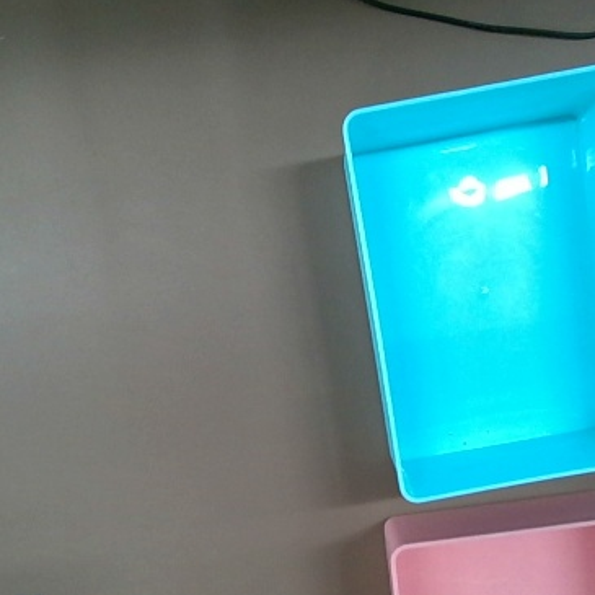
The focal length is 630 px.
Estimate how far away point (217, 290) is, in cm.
59.9
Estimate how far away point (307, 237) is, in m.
0.592
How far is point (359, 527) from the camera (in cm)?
62.6
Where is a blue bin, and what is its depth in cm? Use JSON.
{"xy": [509, 273], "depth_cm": 59.5}
